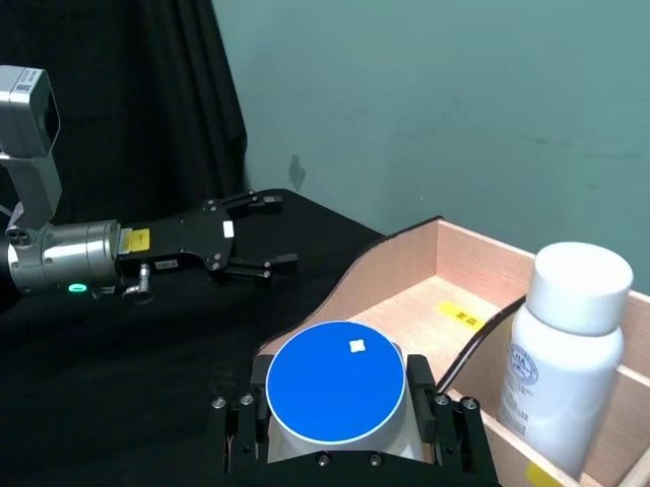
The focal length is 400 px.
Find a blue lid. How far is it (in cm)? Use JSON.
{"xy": [330, 393], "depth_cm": 12.9}
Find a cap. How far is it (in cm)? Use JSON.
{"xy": [581, 283], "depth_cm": 15.5}
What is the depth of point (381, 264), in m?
0.32
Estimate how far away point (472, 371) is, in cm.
22.6
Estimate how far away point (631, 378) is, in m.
0.19
